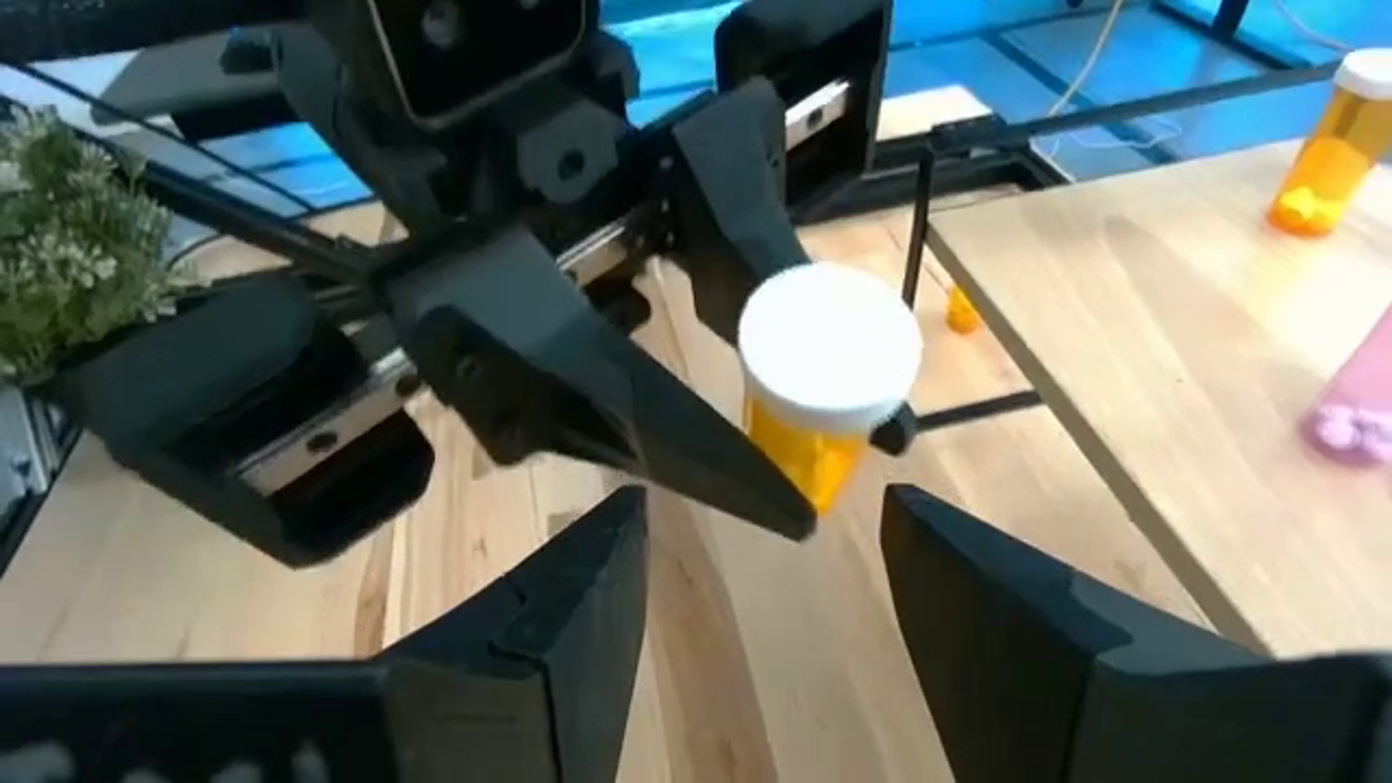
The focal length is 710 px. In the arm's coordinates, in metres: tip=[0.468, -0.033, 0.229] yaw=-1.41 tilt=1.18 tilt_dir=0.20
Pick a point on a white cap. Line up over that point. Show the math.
White cap: pixel (827, 349)
Where the gripper would land: below the picture
Error right in the picture ≈ 0.009 m
Error up in the picture ≈ 0.018 m
Picture right, in the arm's axes = (cos(yaw), sin(yaw)) = (cos(-1.41), sin(-1.41)) = (0.160, -0.987)
Picture up, in the arm's axes = (-sin(yaw), cos(yaw)) = (0.987, 0.160)
Move = error right · picture right + error up · picture up = 0.009 · (0.160, -0.987) + 0.018 · (0.987, 0.160) = (0.019, -0.006) m
Target = tip + move = (0.468, -0.033) + (0.019, -0.006) = (0.487, -0.039) m
Length of the move = √(0.019² + (-0.006)²) = 0.01992 m
Lined up before moving (within 0.02 m)? 0.01992 < 0.02, so yes
